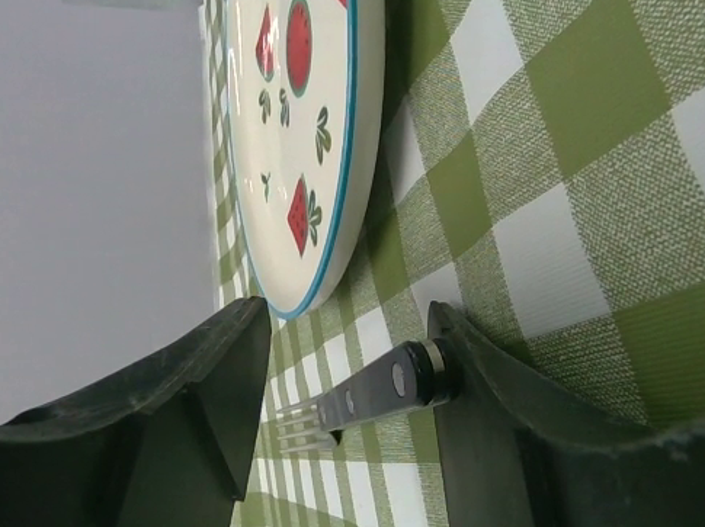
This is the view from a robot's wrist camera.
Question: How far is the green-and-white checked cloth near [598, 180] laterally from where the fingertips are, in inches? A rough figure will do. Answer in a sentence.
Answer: The arm's lateral step to align the jaws with the green-and-white checked cloth near [598, 180] is 2 in to the right.

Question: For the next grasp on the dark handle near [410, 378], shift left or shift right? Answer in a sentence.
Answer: In this image, the dark handle near [410, 378] sits on the gripper's right.

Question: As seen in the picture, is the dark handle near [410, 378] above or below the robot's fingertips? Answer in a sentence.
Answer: In the picture, the dark handle near [410, 378] is below the robot's fingertips.

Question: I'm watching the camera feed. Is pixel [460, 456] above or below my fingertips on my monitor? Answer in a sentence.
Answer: In the photo, pixel [460, 456] is below the fingertips.

